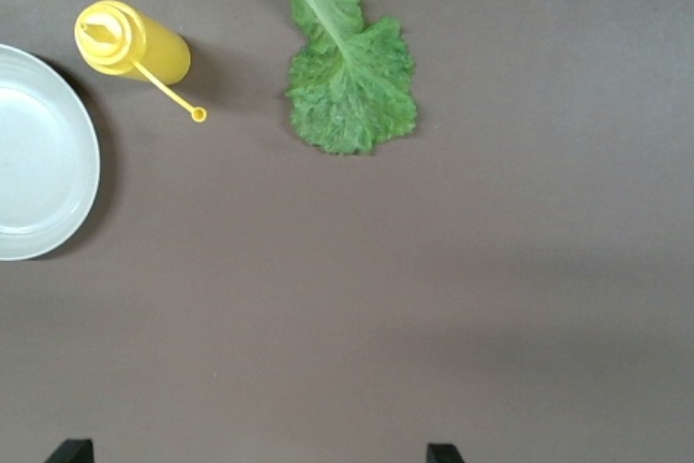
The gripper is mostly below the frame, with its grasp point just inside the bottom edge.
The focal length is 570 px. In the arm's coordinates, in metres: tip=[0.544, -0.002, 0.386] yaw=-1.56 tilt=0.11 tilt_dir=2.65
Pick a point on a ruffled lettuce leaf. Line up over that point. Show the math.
Ruffled lettuce leaf: at (346, 69)
Going straight down, the gripper lands at: (307, 228)
Error right in the picture ≈ 0.036 m
Error up in the picture ≈ 0.143 m
Picture right, in the arm's axes = (cos(yaw), sin(yaw)) = (cos(-1.56), sin(-1.56)) = (0.011, -1.000)
Picture up, in the arm's axes = (-sin(yaw), cos(yaw)) = (1.000, 0.011)
Move = error right × picture right + error up × picture up = 0.036 × (0.011, -1.000) + 0.143 × (1.000, 0.011) = (0.143, -0.034) m
Goal = tip + move = (0.544, -0.002) + (0.143, -0.034) = (0.687, -0.036) m
Distance to move = √(0.143² + (-0.034)²) = 0.147 m
Lined up to begin with (within 0.02 m)? 0.147 ≥ 0.02, so no
